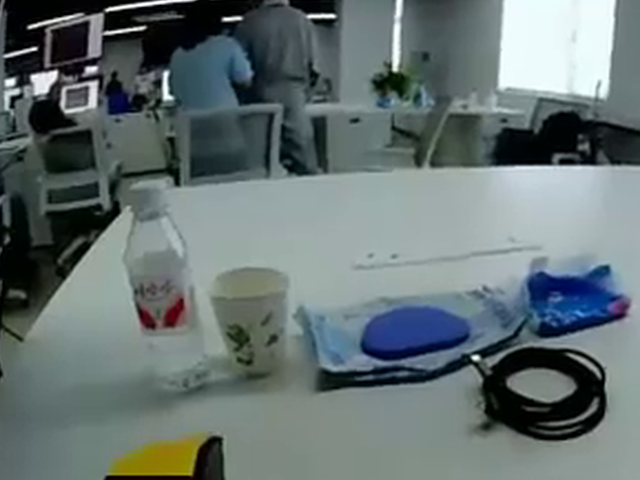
Q: How far is the surface at x=164, y=414 from me, looking through this camera? Roughly is fine. Tell me briefly.
A: Looks like 14 inches.
Q: Can you tell how far the surface at x=311, y=158 is from the camera? Roughly is fine. Tell me briefly.
A: Approximately 114 inches.
Q: Along the viewing direction, how far away is the surface at x=614, y=220? Roughly is fine. Tell me briefly.
A: Estimated at 30 inches.
Q: Of the surface at x=87, y=100 and the surface at x=348, y=467, which is a longer way from the camera? Answer in a sentence.
A: The surface at x=87, y=100 is the farther one.
Q: Camera distance of the surface at x=280, y=237? Roughly is fine. Tell me briefly.
A: 30 inches.
Q: What depth does the camera see the surface at x=468, y=109 at? Roughly is fine. Tell me briefly.
A: 130 inches.
Q: Tell me the distance between the surface at x=311, y=158 and the surface at x=280, y=237. Roughly is fine. Tell me briefly.
A: 86 inches or so.
